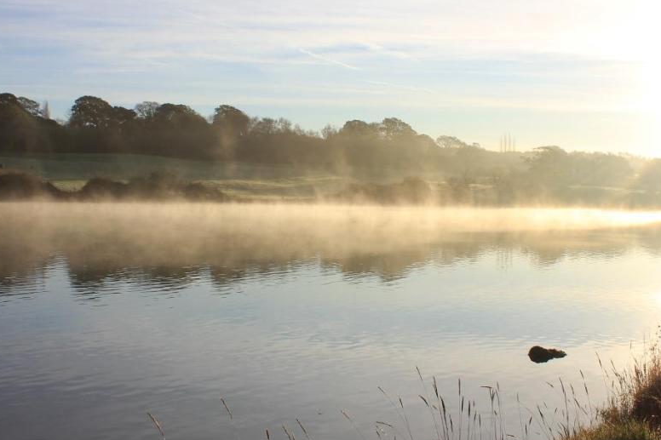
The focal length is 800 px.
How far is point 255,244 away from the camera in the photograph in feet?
139

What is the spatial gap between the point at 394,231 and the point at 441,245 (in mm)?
13222

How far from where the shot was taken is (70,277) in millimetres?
27559

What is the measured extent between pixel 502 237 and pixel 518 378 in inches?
1501

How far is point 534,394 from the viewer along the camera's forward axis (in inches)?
492

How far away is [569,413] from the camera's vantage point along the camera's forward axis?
11.4 meters

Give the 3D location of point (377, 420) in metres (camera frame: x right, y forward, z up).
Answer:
(0.66, 11.16, -2.79)

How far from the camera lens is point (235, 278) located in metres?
27.7

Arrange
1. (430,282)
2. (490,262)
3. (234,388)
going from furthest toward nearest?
1. (490,262)
2. (430,282)
3. (234,388)

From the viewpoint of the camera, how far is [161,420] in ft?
37.2

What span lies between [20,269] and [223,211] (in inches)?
1798

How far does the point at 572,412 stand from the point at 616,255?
28748 mm

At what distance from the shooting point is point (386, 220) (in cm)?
7100

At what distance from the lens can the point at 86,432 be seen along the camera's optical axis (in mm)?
10700

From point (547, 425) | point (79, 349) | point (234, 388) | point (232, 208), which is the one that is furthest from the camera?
point (232, 208)

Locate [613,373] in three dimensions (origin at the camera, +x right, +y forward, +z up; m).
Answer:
(4.90, 13.82, -2.66)

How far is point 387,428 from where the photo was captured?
1074 cm

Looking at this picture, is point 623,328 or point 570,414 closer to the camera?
point 570,414

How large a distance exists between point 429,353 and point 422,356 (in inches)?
11.4

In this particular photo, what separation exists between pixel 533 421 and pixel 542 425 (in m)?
0.27

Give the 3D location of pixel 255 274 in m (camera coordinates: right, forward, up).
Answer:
(-2.71, 29.03, -1.97)

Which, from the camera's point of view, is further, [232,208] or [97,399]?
[232,208]

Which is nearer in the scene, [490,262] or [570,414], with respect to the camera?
[570,414]
